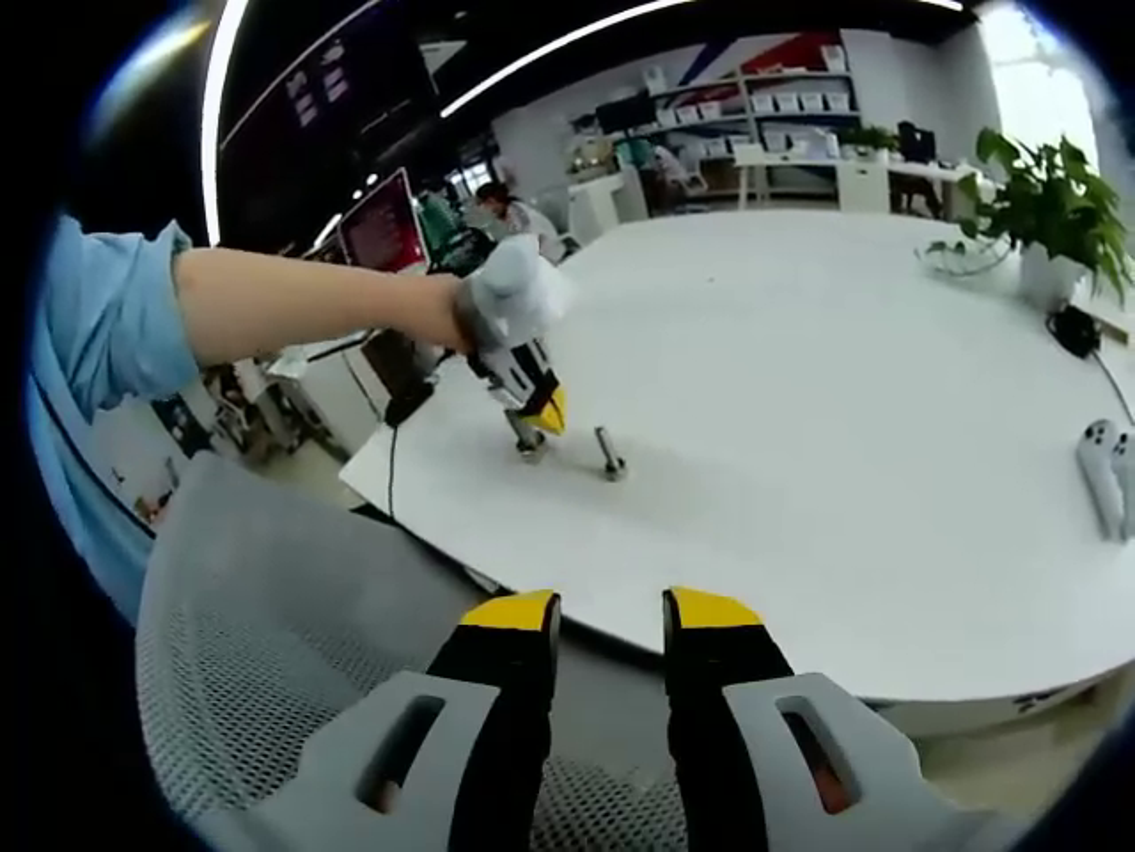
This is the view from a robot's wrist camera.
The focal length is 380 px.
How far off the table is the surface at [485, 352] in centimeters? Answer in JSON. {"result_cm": 16}
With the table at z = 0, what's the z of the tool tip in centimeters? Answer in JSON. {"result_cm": 15}
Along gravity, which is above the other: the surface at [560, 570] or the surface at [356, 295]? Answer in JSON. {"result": "surface at [356, 295]"}
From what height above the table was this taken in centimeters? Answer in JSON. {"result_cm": 27}
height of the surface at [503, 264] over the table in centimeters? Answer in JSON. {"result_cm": 22}
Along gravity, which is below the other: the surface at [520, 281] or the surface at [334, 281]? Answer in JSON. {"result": "surface at [520, 281]"}
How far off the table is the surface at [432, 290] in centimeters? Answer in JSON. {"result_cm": 22}
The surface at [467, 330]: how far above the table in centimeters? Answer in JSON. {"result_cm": 18}
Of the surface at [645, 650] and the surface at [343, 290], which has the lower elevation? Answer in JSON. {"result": "surface at [645, 650]"}
